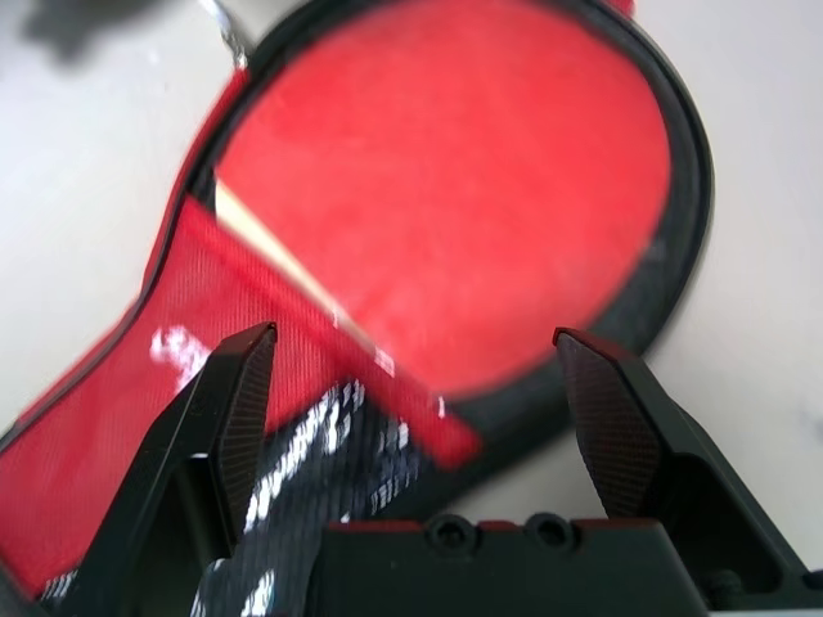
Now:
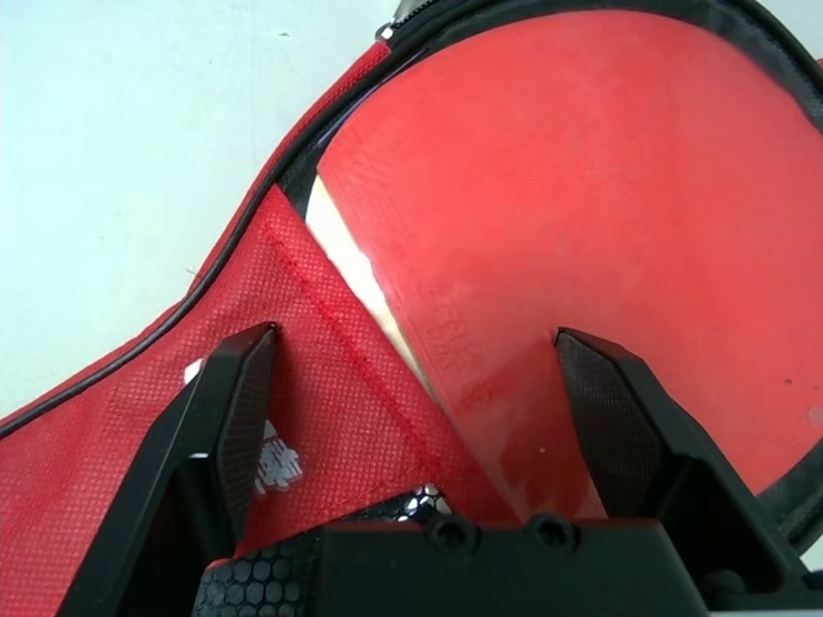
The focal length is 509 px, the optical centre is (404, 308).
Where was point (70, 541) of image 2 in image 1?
hidden
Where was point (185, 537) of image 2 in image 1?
on the gripper
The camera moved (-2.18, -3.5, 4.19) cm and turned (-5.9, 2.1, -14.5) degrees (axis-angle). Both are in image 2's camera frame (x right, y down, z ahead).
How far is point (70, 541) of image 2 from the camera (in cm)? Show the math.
Same point in image 1: hidden, so can't triangulate
Estimated depth ≈ 11.4 cm
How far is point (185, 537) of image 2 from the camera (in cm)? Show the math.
Same point in image 1: it moves with the camera, so can't triangulate
Estimated depth ≈ 7.7 cm
